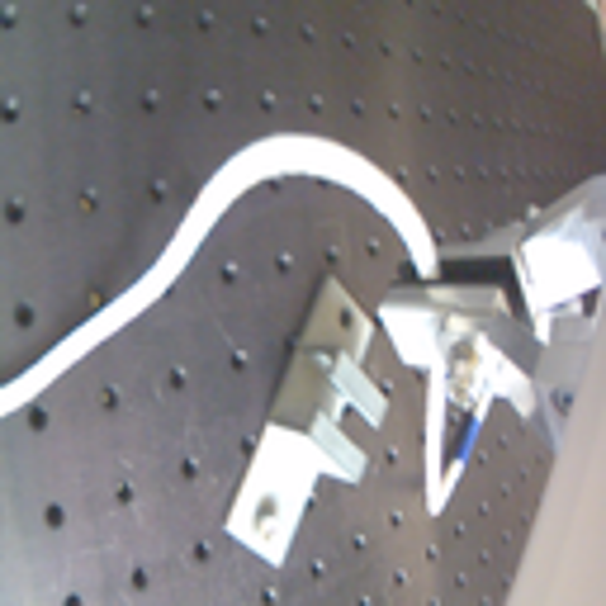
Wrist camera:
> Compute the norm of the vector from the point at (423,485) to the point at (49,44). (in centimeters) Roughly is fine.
About 22cm, straight-line.
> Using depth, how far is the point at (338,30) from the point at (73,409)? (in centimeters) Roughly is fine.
About 17cm.
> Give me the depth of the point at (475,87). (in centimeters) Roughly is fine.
Estimated at 28cm.
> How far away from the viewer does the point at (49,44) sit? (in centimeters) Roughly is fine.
Its depth is about 15cm.
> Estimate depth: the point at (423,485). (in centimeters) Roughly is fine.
Maybe 25cm.
